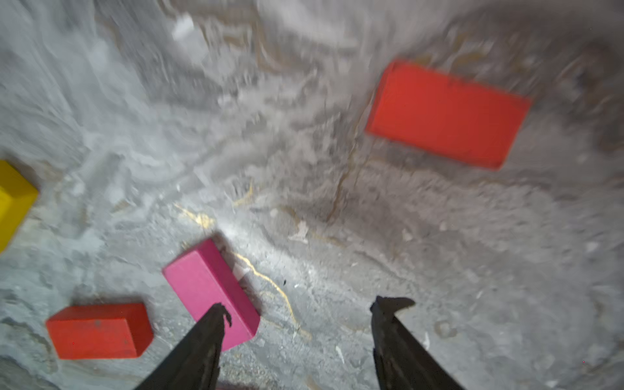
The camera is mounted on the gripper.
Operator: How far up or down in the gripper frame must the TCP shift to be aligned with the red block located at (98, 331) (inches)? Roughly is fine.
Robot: down: 2
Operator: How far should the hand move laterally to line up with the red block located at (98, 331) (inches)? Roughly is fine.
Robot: left: 5
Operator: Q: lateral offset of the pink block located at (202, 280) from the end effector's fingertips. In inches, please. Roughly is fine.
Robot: left: 2
